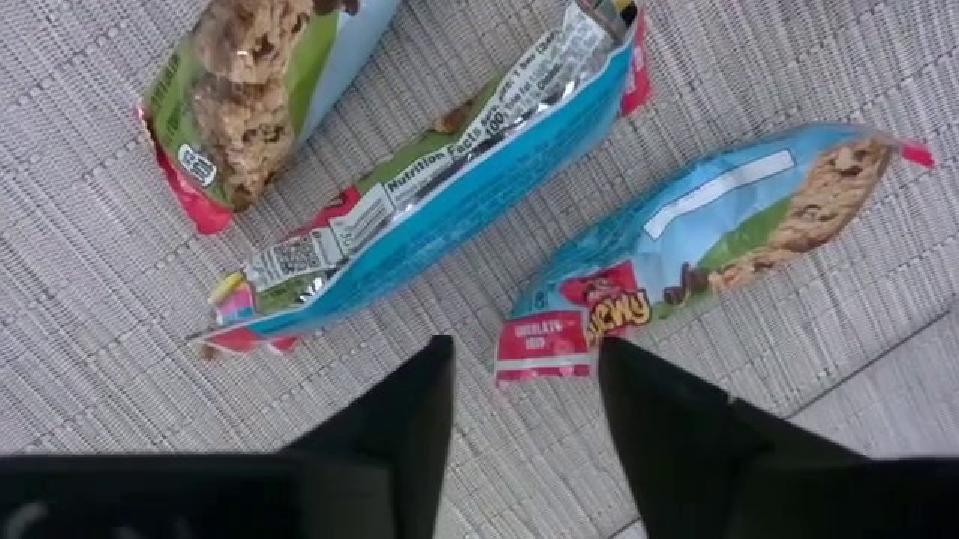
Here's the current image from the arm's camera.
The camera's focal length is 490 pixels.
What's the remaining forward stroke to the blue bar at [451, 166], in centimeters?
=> 2.6 cm
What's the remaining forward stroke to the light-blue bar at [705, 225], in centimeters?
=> 4.3 cm
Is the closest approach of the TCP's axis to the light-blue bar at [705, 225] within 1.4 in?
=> Nope
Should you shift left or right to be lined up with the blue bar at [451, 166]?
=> Left
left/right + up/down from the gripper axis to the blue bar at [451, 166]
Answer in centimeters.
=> Left: 1.8 cm, up: 3.8 cm
